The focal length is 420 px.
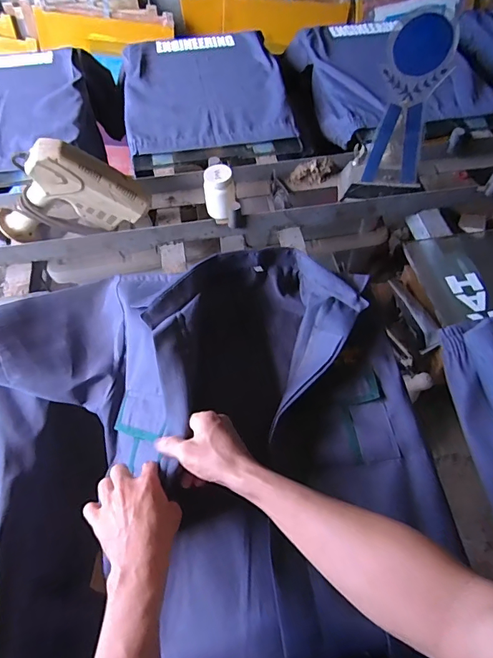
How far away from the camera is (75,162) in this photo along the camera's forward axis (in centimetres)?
74.5

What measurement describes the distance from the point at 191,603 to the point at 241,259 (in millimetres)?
494

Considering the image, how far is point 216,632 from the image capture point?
1.634 feet

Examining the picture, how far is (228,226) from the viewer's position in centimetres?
84.2

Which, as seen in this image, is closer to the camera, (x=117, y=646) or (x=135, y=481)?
(x=117, y=646)

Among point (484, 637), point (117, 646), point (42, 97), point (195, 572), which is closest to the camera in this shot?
point (484, 637)

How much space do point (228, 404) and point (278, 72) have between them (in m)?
0.999

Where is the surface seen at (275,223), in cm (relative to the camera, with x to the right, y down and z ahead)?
(5.9, -21.6, 85.4)

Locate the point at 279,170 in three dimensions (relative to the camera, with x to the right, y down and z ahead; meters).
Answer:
(0.073, -0.354, 0.935)

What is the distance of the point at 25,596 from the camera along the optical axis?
537 mm

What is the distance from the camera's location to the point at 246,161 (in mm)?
1008

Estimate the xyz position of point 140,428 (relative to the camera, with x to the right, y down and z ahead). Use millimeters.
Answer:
(-153, 143, 601)

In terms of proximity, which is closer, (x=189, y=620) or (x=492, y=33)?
(x=189, y=620)

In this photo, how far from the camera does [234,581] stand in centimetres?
53.0

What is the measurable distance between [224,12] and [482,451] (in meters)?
1.866

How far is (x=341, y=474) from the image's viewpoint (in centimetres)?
59.0

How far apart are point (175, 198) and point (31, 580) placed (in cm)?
72.7

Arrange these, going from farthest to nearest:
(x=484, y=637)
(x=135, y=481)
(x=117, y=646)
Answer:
(x=135, y=481), (x=117, y=646), (x=484, y=637)

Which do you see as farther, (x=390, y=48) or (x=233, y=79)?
(x=233, y=79)

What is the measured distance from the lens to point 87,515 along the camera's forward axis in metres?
0.472

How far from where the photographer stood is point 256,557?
1.749 ft

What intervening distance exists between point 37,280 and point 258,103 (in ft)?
2.354

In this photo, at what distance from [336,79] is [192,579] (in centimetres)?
123.6
